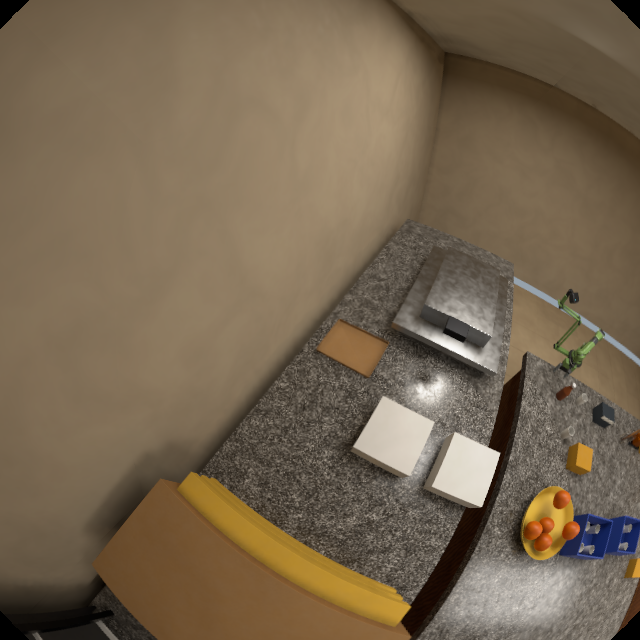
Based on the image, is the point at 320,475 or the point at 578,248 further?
the point at 578,248

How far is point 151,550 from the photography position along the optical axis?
518mm

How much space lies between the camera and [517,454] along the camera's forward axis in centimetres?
105.9

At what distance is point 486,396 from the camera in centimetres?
131.5

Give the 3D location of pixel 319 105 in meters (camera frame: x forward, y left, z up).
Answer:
(0.870, 0.002, 0.938)

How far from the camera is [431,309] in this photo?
1.437 metres

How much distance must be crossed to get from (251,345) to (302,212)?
70.8 cm

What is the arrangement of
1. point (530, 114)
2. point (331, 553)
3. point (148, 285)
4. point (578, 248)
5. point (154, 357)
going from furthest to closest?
point (578, 248), point (530, 114), point (331, 553), point (154, 357), point (148, 285)

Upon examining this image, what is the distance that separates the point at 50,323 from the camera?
1.310 ft

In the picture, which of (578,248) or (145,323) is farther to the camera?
(578,248)

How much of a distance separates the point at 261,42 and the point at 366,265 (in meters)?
2.059

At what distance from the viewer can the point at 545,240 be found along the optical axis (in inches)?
105.62

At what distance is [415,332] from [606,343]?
4.422m

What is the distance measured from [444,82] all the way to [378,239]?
2526 mm

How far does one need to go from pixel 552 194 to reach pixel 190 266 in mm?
4119

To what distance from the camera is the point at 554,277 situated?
289.5cm

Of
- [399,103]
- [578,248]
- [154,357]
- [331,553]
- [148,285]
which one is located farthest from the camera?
[578,248]

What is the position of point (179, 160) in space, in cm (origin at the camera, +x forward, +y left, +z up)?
(55.0, 38.6, 43.8)

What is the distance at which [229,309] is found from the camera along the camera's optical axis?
1.036 meters

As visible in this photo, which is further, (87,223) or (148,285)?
(148,285)

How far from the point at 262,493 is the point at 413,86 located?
310.5 centimetres

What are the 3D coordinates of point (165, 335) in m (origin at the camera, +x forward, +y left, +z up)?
(0.785, 0.530, -0.053)

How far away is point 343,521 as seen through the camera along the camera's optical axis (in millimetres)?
955
